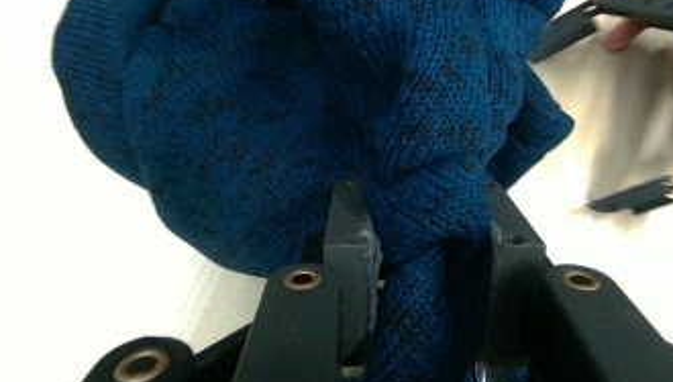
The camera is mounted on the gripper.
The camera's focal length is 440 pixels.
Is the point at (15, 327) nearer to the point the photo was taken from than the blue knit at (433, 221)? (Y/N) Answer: N
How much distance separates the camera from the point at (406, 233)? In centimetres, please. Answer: 8.1 centimetres
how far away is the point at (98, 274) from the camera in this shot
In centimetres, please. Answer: 23.1 centimetres
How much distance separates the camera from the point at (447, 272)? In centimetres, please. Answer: 8.4 centimetres
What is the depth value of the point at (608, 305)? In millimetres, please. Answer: 61 millimetres
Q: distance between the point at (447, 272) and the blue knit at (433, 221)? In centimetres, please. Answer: 1.2 centimetres
